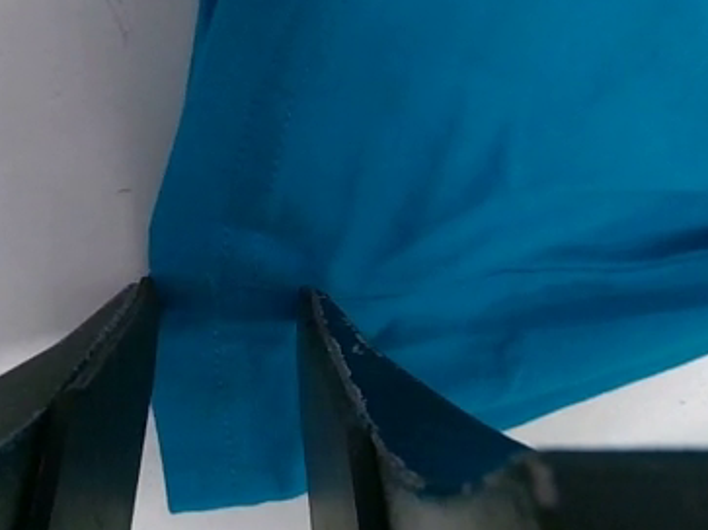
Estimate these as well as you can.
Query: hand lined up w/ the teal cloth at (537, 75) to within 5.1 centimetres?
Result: nope
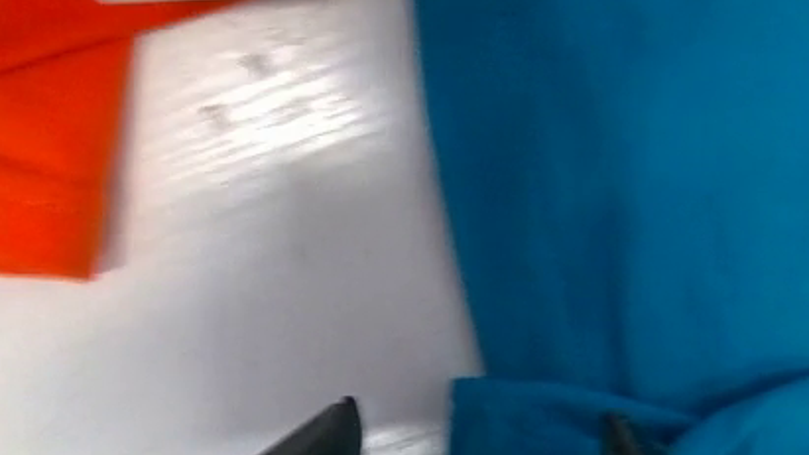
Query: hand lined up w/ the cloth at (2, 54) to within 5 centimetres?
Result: nope
